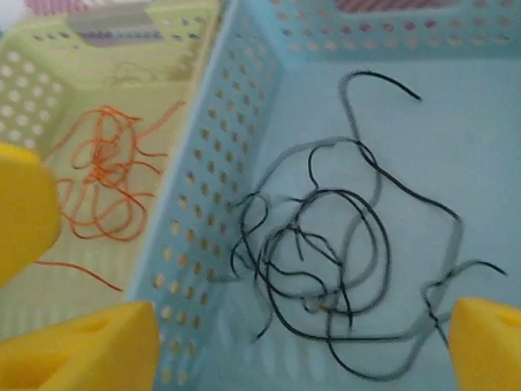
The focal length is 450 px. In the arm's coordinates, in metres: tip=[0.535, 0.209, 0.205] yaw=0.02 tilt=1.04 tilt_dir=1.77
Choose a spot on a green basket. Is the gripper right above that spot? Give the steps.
Green basket: at (132, 59)
Spot straight below the gripper: (398, 388)
Error right in the picture ≈ -0.188 m
Error up in the picture ≈ 0.252 m
Picture right, in the arm's axes = (cos(yaw), sin(yaw)) = (cos(0.02), sin(0.02)) = (1.000, 0.020)
Picture up, in the arm's axes = (-sin(yaw), cos(yaw)) = (-0.020, 1.000)
Move = error right * picture right + error up * picture up = -0.188 * (1.000, 0.020) + 0.252 * (-0.020, 1.000) = (-0.193, 0.248) m
Goal = tip + move = (0.535, 0.209) + (-0.193, 0.248) = (0.342, 0.457) m
Distance to move = sqrt((-0.193)^2 + 0.248^2) = 0.314 m
Lined up (within 0.02 m)? 0.314 >= 0.02, so no
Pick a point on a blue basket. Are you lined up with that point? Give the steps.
Blue basket: at (500, 139)
Spot straight below the gripper: (398, 388)
Error right in the picture ≈ 0.082 m
Error up in the picture ≈ 0.137 m
Picture right, in the arm's axes = (cos(yaw), sin(yaw)) = (cos(0.02), sin(0.02)) = (1.000, 0.020)
Picture up, in the arm's axes = (-sin(yaw), cos(yaw)) = (-0.020, 1.000)
Move = error right * picture right + error up * picture up = 0.082 * (1.000, 0.020) + 0.137 * (-0.020, 1.000) = (0.079, 0.139) m
Goal = tip + move = (0.535, 0.209) + (0.079, 0.139) = (0.614, 0.348) m
Distance to move = sqrt(0.079^2 + 0.139^2) = 0.160 m
Lined up (within 0.02 m)? 0.160 >= 0.02, so no
